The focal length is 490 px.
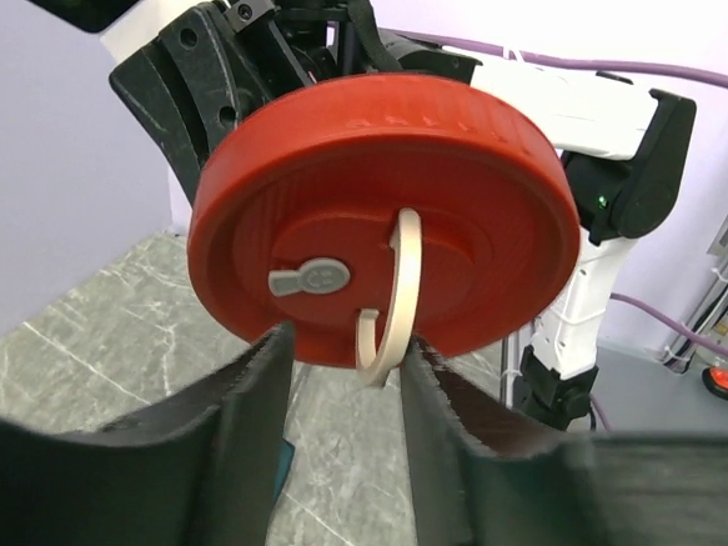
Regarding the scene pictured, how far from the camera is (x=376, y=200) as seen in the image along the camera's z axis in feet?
0.419

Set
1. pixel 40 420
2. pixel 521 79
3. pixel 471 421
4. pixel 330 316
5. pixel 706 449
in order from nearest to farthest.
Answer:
pixel 706 449 < pixel 471 421 < pixel 330 316 < pixel 521 79 < pixel 40 420

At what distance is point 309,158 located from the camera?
0.348 feet

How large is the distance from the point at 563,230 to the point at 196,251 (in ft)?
0.314

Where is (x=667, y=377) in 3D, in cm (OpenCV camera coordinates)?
(52.0, 18.0, 82.8)

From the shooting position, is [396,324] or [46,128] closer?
[396,324]

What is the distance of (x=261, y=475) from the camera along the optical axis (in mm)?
105

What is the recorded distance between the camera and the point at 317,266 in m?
0.142

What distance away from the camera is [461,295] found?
0.520ft

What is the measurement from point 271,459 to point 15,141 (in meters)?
0.712

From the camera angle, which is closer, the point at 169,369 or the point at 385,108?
the point at 385,108

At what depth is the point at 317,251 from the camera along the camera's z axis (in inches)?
5.47

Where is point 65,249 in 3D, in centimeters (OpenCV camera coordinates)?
(-47.3, -3.8, 76.9)

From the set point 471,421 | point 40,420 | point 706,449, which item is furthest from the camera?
point 40,420

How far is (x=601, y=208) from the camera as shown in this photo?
0.438 meters

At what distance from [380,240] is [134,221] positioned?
2.947 feet

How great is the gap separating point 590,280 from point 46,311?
0.757 metres

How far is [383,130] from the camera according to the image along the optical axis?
102mm

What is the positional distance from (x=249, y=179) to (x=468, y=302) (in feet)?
0.290

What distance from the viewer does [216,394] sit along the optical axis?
0.091 metres

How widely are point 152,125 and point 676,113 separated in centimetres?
37.5

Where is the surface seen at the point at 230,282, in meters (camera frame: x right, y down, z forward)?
(-0.040, 0.003, 0.146)
